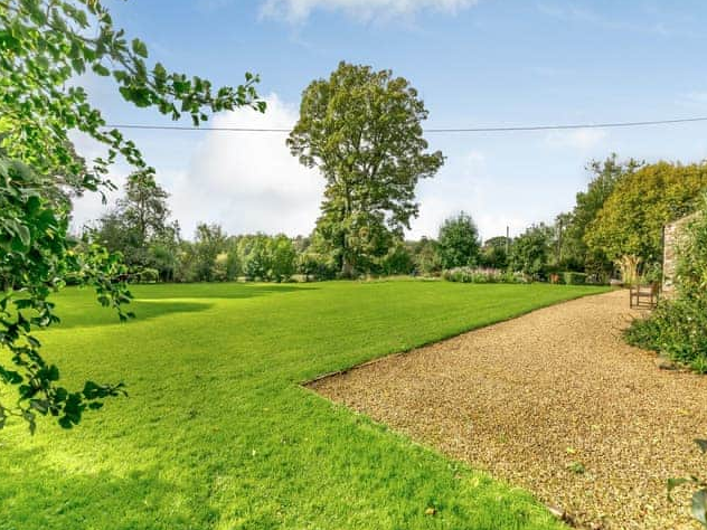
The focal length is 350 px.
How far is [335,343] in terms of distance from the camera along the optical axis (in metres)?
6.90

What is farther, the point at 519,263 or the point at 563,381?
the point at 519,263

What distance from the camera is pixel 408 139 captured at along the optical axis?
29167 mm

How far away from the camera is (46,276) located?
1.20 meters

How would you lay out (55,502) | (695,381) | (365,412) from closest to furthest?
(55,502), (365,412), (695,381)

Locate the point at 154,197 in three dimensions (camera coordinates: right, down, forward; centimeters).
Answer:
(-1852, -632, 3261)

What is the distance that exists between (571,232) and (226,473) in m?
37.8

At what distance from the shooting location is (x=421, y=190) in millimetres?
30373

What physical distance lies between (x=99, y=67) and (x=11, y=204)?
0.59m

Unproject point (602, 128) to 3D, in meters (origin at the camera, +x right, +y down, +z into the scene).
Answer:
(10.57, -5.82, 14.91)

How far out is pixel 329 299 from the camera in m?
13.9

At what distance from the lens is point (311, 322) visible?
903 centimetres

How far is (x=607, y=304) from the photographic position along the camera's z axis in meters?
12.4

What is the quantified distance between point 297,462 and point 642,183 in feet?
96.7

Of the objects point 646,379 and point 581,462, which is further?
point 646,379

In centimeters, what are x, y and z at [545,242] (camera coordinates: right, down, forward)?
(1520, -182, 2782)

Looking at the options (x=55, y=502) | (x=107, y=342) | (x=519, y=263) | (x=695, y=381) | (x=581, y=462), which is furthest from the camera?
(x=519, y=263)

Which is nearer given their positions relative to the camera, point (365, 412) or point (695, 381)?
point (365, 412)

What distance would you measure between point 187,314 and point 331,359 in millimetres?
6448

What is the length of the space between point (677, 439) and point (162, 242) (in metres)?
35.9

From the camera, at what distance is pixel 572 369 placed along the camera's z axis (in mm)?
5544

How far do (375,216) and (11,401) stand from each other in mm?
26195

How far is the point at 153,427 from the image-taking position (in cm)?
361
